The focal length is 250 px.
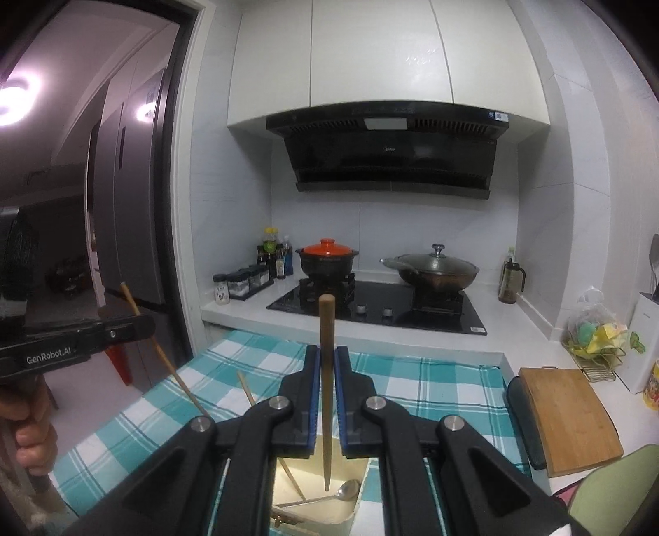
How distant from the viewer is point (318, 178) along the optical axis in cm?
107.7

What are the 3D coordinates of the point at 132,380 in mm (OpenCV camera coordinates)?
(-1415, 698, 1365)

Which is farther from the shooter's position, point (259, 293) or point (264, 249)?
point (264, 249)

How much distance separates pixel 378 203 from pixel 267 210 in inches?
22.33

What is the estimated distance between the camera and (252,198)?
1122mm

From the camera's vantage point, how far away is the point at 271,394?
1.760 ft

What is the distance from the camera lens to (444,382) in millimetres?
554

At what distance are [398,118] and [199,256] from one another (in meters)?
0.86

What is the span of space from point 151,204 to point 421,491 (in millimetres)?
1063

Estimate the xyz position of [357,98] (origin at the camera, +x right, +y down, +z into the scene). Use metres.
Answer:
(0.108, -0.625, 0.674)

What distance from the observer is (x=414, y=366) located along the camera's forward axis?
62.4 centimetres

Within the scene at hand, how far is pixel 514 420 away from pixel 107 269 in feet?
6.09

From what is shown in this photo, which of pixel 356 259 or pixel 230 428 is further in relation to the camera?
pixel 356 259

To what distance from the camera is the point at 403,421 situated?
0.07 metres

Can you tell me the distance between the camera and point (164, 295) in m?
0.83

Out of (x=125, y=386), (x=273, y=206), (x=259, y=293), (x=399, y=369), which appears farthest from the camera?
(x=125, y=386)

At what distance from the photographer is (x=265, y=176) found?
1.19 meters

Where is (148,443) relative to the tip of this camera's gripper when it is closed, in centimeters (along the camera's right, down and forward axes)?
(-35.7, 28.0, 21.1)

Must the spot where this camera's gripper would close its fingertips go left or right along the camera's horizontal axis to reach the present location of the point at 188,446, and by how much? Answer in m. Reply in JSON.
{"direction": "left", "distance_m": 0.040}

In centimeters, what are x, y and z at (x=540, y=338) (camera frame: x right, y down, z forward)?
(70.1, 17.2, 58.8)

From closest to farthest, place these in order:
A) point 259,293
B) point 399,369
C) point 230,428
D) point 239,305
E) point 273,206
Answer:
point 230,428
point 399,369
point 239,305
point 259,293
point 273,206

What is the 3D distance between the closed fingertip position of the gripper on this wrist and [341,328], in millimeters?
624

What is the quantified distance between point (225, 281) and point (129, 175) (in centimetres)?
69.7

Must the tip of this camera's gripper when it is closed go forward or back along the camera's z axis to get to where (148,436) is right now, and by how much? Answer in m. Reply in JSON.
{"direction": "forward", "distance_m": 0.225}

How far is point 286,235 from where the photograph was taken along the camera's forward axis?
4.317 ft

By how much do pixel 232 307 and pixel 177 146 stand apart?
2.020ft

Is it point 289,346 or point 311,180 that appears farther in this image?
point 311,180
